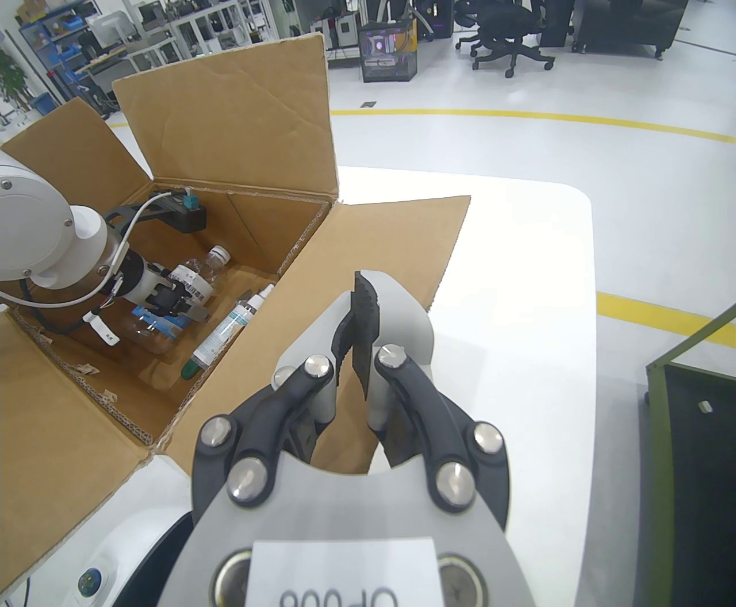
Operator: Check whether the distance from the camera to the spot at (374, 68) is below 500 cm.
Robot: Yes.
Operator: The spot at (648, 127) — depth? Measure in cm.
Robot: Roughly 147.4 cm.
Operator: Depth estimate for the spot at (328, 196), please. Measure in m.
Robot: Roughly 0.271 m.
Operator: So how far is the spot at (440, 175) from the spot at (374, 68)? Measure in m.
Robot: Roughly 2.725 m.
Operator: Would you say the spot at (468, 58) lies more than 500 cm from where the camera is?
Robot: No.
